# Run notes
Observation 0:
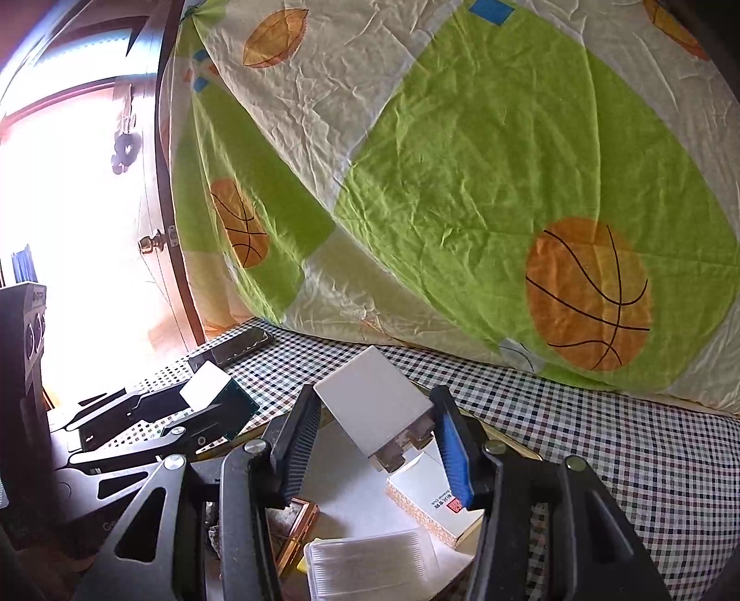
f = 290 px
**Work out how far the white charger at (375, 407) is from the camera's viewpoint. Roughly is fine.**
10 centimeters

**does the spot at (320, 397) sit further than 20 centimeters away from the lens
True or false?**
false

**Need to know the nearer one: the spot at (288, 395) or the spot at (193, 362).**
the spot at (288, 395)

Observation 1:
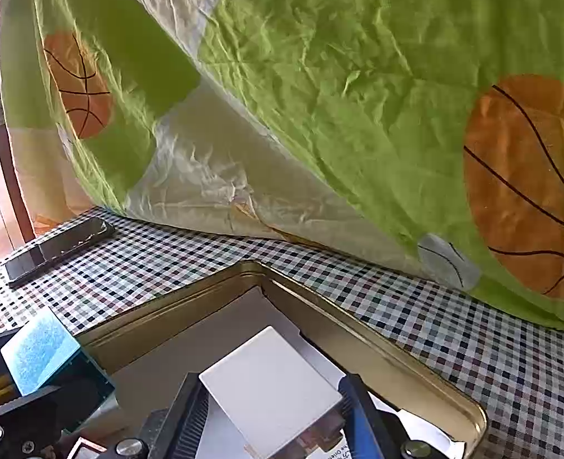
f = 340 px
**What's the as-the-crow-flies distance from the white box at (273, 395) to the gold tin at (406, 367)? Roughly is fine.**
10 centimeters

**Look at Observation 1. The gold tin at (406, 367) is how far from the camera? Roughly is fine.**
17 centimeters

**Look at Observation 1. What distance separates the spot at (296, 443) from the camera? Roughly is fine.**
8 centimeters

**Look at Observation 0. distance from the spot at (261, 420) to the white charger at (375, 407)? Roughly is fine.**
26 centimeters

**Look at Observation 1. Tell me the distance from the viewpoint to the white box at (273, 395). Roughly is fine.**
9 centimeters

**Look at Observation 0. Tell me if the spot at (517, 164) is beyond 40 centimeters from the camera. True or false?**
false

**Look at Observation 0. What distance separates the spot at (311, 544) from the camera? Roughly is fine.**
13 centimeters

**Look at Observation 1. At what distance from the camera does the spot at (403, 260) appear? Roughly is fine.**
30 centimeters

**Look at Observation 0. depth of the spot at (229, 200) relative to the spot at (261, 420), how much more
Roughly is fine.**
11 centimeters

